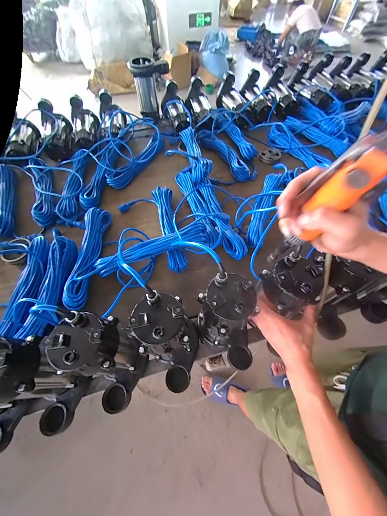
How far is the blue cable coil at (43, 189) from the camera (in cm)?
75.7
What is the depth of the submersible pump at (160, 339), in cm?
38.7
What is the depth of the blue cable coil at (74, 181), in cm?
77.2
